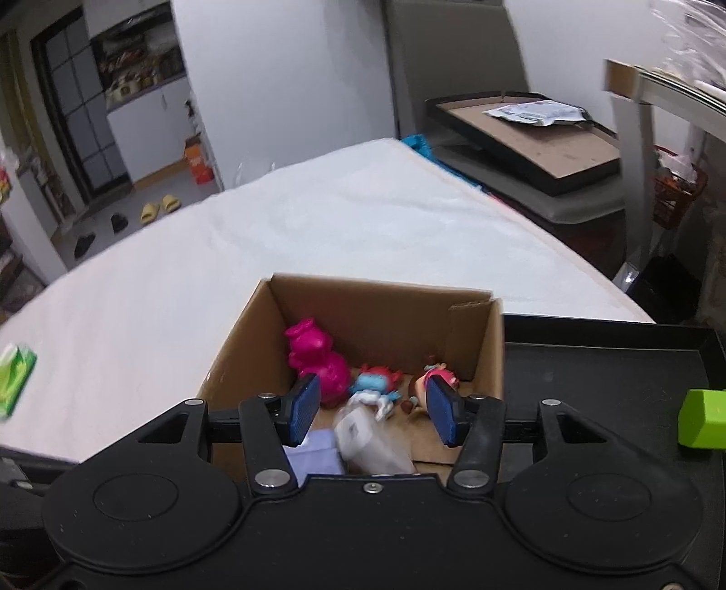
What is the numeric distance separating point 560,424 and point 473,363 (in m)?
0.148

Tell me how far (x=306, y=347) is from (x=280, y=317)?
0.114ft

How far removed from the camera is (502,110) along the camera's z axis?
621 millimetres

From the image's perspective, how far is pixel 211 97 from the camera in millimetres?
1112

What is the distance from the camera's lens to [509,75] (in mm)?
702

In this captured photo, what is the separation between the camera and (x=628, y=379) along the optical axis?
218mm

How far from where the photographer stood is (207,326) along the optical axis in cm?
33.2

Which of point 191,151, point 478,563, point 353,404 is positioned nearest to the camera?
point 478,563

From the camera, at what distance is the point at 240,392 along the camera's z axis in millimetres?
186

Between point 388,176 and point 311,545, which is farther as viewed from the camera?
point 388,176

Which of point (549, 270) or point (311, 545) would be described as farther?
point (549, 270)

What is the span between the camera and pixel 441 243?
0.376 m

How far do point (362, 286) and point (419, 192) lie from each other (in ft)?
1.005

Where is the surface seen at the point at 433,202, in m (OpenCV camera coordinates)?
(0.081, -0.130, 0.438)

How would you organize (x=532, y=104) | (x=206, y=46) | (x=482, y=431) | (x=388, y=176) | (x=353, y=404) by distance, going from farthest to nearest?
(x=206, y=46) > (x=532, y=104) > (x=388, y=176) > (x=353, y=404) > (x=482, y=431)

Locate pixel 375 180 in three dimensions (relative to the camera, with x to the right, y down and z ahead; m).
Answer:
(0.004, -0.187, 0.510)

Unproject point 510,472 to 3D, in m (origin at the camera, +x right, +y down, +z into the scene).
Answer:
(0.092, 0.115, 0.191)

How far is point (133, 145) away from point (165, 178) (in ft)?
1.316

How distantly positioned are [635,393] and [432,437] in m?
0.175

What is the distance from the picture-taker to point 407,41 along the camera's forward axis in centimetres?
58.6

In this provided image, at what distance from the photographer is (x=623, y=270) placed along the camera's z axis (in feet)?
1.730

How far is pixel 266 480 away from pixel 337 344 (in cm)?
18.9
